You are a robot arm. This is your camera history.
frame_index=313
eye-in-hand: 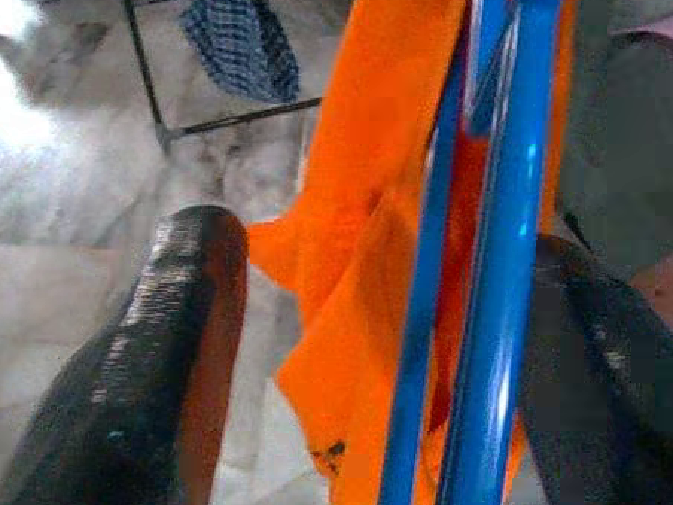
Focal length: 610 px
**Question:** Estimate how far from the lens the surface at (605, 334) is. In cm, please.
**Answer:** 6.9 cm

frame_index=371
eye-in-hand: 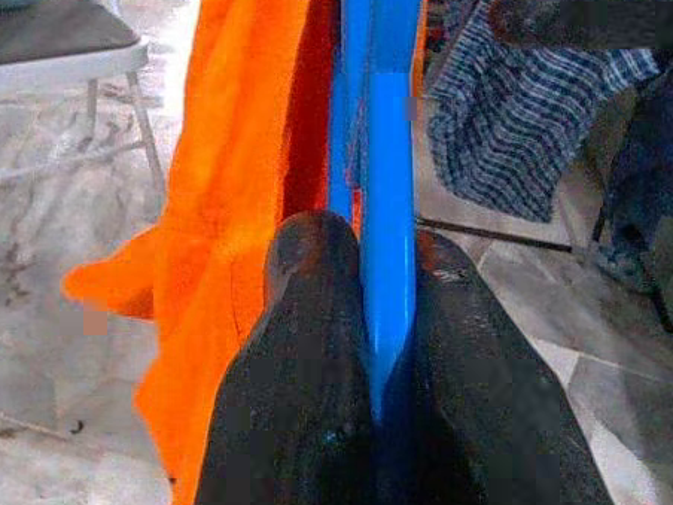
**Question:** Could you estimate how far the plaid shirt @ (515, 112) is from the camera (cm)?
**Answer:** 80.6 cm

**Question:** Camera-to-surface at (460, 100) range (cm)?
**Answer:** 83.0 cm

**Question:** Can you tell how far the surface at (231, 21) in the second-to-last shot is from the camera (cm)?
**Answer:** 75.2 cm

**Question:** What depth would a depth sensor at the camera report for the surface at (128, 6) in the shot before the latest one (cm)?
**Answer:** 115.8 cm

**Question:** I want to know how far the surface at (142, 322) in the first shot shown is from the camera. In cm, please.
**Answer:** 6.6 cm

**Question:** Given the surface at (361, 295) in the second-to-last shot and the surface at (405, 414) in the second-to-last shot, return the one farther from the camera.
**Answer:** The surface at (361, 295) in the second-to-last shot

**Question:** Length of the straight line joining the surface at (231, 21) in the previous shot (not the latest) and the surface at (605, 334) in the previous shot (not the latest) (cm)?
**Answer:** 76.5 cm

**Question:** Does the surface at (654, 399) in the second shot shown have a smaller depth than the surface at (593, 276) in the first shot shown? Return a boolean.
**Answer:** False

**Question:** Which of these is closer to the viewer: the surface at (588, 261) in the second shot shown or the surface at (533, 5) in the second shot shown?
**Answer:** The surface at (533, 5) in the second shot shown

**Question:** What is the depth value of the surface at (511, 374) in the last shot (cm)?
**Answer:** 6.4 cm

